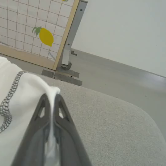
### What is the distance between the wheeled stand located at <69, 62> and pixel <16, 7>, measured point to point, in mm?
Just about 427mm.

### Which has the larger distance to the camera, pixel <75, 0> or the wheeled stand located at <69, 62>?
The wheeled stand located at <69, 62> is the more distant one.

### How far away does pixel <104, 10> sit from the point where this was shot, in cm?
Estimated at 85.3cm.

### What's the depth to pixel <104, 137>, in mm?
Somewhere near 321mm.

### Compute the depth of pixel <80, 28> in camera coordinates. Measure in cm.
The depth is 92.2cm.

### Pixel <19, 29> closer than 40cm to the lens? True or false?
False

